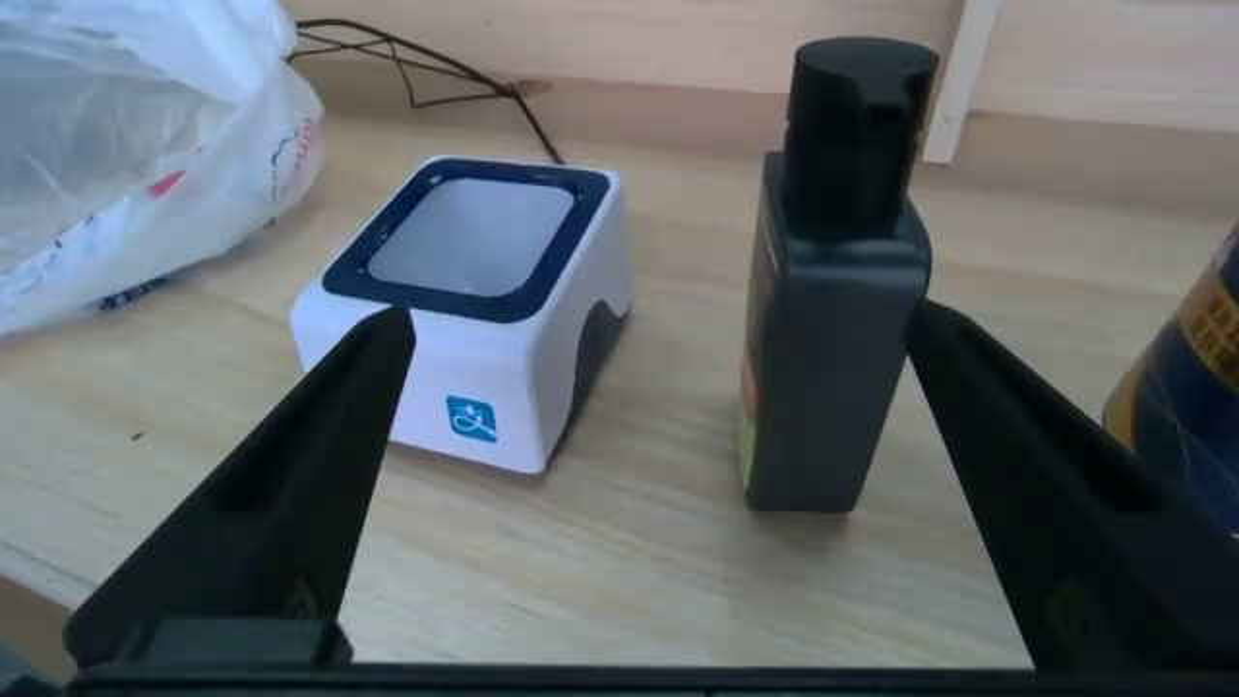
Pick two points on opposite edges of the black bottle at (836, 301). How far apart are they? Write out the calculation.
Physical span ≈ 13.3 cm
Opposite edges: (816, 509), (863, 39)
Apparent span = √((863 − 816)² + (509 − 39)²) = 472 px
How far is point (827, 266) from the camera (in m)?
0.147
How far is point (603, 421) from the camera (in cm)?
24.4
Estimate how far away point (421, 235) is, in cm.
23.8
